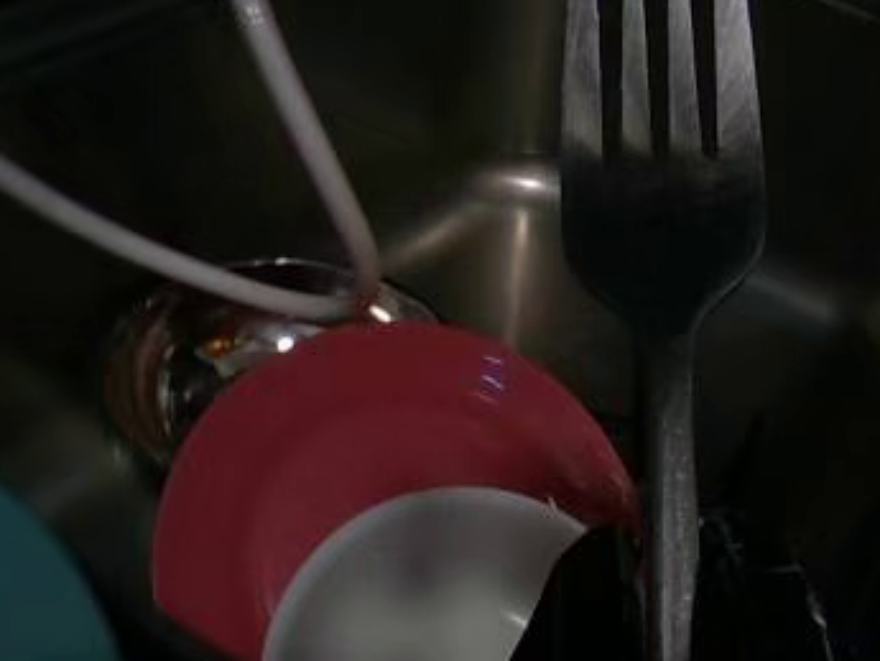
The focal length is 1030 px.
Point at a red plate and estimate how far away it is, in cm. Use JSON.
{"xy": [353, 422], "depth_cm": 45.2}
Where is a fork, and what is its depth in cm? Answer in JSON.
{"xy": [664, 218], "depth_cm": 12.1}
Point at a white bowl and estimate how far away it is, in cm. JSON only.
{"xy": [396, 626], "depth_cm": 40.5}
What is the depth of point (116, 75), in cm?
43.3
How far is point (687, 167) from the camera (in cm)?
12.4
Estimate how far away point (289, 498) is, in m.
0.43
